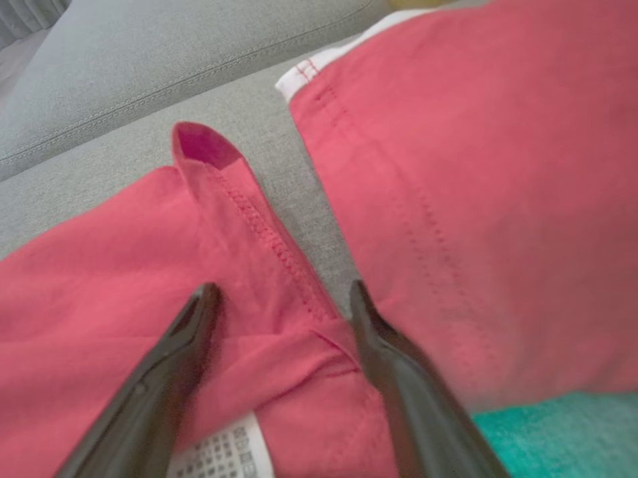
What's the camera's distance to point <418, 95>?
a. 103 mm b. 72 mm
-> a
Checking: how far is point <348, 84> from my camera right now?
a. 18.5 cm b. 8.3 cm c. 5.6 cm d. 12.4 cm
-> d
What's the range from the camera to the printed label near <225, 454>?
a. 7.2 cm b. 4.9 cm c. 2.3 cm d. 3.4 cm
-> a
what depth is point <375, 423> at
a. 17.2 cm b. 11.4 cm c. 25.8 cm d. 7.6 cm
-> d
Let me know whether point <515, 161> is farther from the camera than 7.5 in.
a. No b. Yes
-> a
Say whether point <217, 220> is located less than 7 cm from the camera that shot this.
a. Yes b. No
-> b
